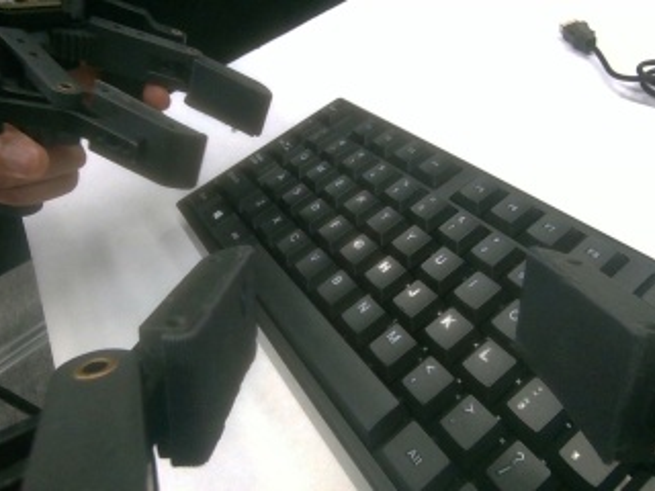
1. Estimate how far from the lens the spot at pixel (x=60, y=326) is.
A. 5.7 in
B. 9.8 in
B
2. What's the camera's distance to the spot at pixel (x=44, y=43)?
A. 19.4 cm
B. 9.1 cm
A
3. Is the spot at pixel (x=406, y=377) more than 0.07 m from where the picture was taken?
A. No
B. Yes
B
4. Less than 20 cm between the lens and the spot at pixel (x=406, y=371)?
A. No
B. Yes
B
